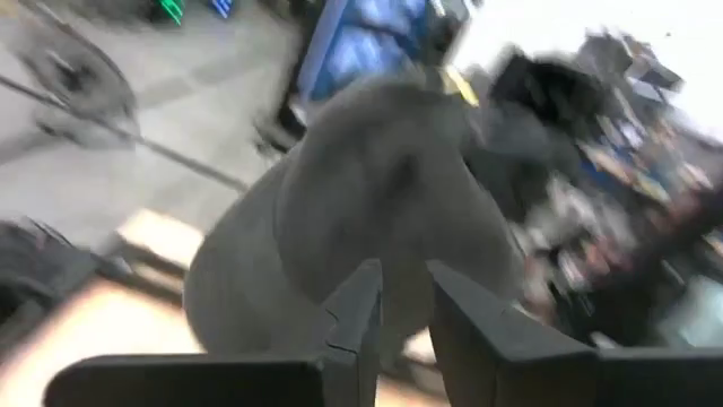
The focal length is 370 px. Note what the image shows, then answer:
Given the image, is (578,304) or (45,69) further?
(45,69)

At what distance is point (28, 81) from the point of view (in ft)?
8.156

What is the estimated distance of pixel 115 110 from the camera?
7.592ft

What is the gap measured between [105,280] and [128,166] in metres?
1.981

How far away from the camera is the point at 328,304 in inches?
3.01

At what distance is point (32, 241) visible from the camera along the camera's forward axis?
86.5cm

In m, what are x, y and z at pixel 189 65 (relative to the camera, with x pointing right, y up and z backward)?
(-1.870, 1.520, -3.874)

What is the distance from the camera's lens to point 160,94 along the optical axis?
10.103 ft

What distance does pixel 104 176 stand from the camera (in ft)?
6.770

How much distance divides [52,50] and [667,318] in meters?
3.225

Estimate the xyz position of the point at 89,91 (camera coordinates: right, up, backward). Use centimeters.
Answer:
(-167.0, 70.9, -220.1)

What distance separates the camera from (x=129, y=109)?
2.372 metres

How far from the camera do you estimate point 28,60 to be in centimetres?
206.8

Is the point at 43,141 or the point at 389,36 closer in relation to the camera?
the point at 389,36

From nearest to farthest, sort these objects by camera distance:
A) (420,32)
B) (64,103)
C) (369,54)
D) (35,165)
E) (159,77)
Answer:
(369,54), (420,32), (35,165), (64,103), (159,77)

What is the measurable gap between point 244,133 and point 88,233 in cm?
166.3

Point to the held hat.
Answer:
[373, 215]

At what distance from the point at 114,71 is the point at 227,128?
100.2 cm
